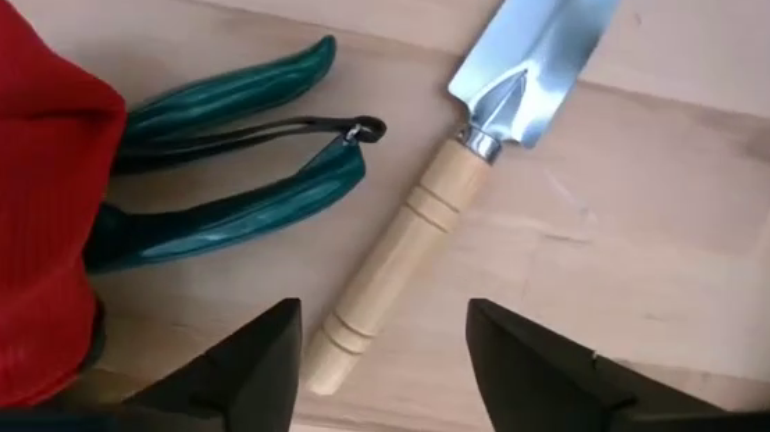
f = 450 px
pre-approach end effector alignment for the pruners at (246, 214) - Left 4cm and up 2cm.
sideways alignment to the trowel at (446, 185) - Right 2cm.
forward gap from the gripper tips along the tool axis to the trowel at (446, 185) - 4cm.
